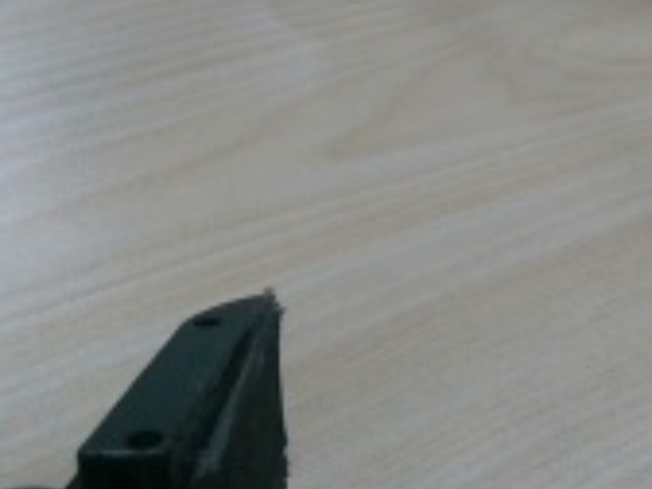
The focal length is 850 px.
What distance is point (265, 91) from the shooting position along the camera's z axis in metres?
0.227

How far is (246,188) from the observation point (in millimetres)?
197

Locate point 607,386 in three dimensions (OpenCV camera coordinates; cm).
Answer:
(5.4, 2.7, 15.4)

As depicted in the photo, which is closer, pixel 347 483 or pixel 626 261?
pixel 347 483

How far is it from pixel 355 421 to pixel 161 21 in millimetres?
149

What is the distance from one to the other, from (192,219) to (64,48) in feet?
0.263

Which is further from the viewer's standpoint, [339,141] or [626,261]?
[339,141]

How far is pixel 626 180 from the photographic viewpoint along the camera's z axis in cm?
20.2

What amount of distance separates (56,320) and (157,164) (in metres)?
0.050

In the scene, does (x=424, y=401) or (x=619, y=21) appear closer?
(x=424, y=401)

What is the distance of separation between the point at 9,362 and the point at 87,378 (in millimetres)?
15

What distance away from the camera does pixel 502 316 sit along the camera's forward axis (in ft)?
0.551

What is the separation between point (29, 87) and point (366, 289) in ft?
0.351

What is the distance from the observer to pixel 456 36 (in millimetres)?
251

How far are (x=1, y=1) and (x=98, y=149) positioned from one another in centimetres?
7.9

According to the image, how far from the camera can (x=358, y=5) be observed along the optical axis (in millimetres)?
264

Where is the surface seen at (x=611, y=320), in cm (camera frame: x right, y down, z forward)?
(5.9, 1.5, 16.7)

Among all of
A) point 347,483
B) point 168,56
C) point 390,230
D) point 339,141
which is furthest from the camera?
point 168,56

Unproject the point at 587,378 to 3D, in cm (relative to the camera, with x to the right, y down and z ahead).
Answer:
(5.1, 2.6, 15.6)

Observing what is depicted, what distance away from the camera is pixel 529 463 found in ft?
0.465

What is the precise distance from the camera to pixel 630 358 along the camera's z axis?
0.159m

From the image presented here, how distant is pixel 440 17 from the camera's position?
0.854 feet

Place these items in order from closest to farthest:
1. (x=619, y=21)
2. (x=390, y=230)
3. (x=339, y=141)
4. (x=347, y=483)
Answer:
(x=347, y=483) < (x=390, y=230) < (x=339, y=141) < (x=619, y=21)
